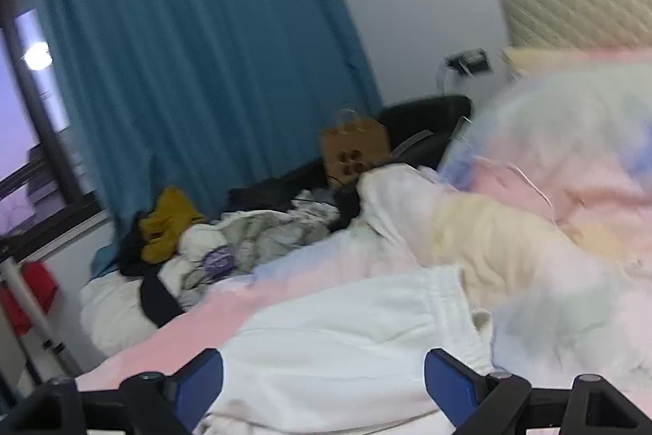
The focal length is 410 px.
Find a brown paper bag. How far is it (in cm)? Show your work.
Position in the image: (354, 146)
Endpoints: (323, 162), (385, 130)
Size in pixels = √((385 - 323)² + (162 - 130)²) = 70 px
True size ≈ 29.8 cm
Distance = focal length × true size / size in pixels = 410 × 29.8 / 70 = 174.5 cm
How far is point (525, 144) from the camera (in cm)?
63.4
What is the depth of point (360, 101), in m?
1.985
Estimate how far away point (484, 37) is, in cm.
124.7
